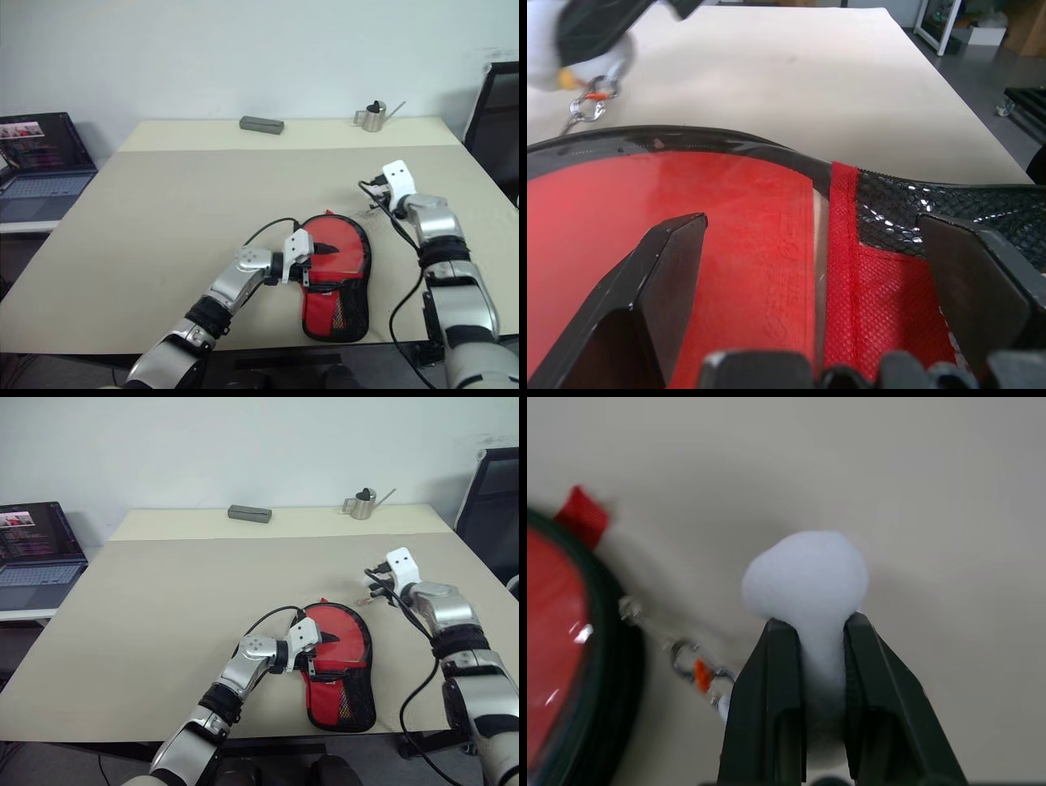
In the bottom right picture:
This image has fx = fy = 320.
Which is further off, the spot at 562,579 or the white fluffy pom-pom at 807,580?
spot at 562,579
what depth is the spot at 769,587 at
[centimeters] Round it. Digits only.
8
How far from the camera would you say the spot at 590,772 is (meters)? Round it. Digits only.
0.12
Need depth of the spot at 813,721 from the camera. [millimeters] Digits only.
71
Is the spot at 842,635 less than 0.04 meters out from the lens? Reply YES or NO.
NO
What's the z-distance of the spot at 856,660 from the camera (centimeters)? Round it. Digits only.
6
